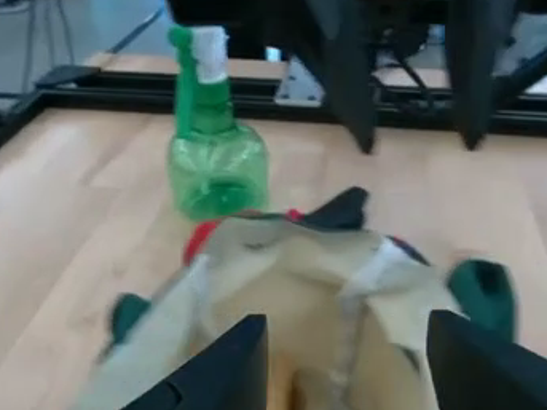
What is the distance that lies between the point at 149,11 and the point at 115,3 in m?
0.370

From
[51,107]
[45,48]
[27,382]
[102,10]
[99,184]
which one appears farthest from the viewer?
[102,10]

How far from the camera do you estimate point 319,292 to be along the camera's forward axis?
8.77 inches

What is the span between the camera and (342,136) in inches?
22.49

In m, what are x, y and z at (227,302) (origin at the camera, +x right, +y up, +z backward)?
(-0.019, -0.041, -0.215)

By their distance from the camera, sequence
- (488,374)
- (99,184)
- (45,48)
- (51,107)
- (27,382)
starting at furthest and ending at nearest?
(45,48)
(51,107)
(99,184)
(27,382)
(488,374)

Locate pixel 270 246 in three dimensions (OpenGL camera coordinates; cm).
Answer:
(-0.1, -1.8, -22.1)

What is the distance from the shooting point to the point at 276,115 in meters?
0.603

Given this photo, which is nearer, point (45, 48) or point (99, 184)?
point (99, 184)

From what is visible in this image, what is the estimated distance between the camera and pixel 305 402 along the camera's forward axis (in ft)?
0.805

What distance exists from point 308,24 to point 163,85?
48.5 cm

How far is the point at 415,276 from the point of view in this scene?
0.675 feet

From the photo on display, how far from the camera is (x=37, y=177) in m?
0.516

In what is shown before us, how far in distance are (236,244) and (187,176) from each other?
22.4 centimetres

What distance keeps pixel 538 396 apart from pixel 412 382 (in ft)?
0.438

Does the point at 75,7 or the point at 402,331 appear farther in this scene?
the point at 75,7

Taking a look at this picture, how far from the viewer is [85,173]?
520mm

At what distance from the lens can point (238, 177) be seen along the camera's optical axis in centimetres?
43.8

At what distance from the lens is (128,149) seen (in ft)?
1.827

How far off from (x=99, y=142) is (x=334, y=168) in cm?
25.5

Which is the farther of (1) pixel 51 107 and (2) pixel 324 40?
(1) pixel 51 107

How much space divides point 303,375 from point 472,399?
0.559 feet

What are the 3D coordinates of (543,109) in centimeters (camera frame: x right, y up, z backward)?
(31.1, 11.0, -58.7)
